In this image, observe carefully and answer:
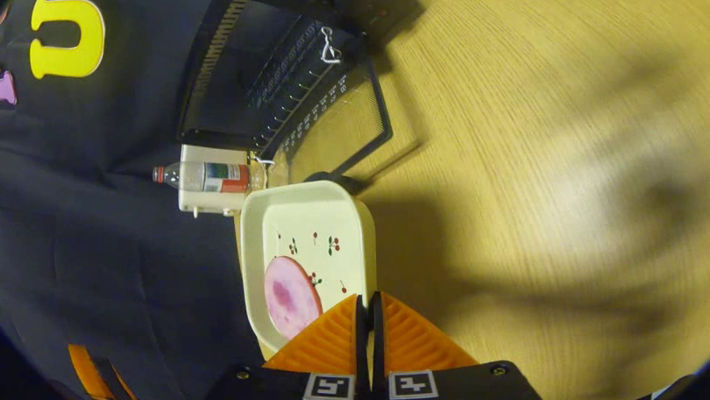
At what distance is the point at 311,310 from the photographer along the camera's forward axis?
18.4 cm

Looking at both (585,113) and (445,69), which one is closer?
(585,113)

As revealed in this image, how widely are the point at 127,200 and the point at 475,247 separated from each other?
47.75 inches

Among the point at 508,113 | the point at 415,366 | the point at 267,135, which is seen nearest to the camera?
the point at 415,366

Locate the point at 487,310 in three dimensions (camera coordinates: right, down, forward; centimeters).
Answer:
(9.8, 9.6, 17.9)

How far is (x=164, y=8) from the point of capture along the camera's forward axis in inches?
14.68

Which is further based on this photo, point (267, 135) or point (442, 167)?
point (267, 135)

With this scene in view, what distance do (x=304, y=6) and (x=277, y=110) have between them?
5.71 inches

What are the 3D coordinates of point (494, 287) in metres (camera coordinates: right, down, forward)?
(0.099, 0.073, 0.176)

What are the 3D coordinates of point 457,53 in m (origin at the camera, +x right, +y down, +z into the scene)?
(0.086, -0.138, 0.195)

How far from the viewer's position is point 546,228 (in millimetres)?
149

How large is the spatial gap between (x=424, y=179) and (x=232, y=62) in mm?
310

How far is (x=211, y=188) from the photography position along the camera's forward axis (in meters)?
0.481

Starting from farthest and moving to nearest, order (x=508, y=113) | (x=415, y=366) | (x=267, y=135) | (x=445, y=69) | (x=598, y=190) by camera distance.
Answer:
(x=267, y=135), (x=445, y=69), (x=508, y=113), (x=598, y=190), (x=415, y=366)

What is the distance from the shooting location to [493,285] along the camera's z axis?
17.7cm

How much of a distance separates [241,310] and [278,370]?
1211mm

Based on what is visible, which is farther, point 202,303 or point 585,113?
point 202,303

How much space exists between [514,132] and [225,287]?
49.02 inches

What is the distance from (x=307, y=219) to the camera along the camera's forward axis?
196 millimetres

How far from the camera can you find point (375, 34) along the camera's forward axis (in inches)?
9.45

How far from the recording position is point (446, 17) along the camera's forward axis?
0.197 meters

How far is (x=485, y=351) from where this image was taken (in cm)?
17.4

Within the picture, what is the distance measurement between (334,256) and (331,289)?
26 millimetres
